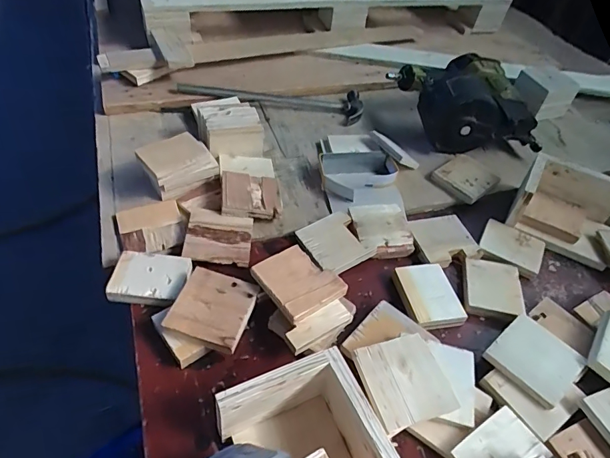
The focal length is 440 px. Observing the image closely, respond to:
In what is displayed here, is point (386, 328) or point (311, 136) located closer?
point (386, 328)

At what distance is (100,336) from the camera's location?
4.021ft

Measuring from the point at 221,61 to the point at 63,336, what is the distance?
0.89m

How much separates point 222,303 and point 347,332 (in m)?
0.16

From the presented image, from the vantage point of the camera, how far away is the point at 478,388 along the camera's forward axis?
0.51 m

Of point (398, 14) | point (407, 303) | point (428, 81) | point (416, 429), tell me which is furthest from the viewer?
point (398, 14)

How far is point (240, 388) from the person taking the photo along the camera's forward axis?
399 mm

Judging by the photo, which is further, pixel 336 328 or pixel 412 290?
pixel 412 290

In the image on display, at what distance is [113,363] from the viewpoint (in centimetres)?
119.0

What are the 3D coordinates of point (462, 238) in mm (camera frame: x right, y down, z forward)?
(238, 14, 657)

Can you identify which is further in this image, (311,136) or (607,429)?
(311,136)

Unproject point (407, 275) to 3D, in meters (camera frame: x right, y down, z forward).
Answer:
(0.141, 0.064, 0.599)

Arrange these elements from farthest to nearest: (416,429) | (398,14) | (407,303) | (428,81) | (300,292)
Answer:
(398,14), (428,81), (407,303), (300,292), (416,429)

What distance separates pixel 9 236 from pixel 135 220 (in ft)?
2.93

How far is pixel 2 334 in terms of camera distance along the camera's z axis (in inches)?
46.84

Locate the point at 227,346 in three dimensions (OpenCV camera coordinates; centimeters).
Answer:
(-8.7, 13.2, 48.9)

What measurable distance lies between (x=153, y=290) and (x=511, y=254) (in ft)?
1.66

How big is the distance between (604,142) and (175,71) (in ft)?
2.89

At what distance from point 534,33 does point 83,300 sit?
150.7 centimetres

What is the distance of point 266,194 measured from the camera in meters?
0.67

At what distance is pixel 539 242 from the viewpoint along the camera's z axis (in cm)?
67.0

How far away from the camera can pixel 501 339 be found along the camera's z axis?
0.53m

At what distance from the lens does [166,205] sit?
656mm
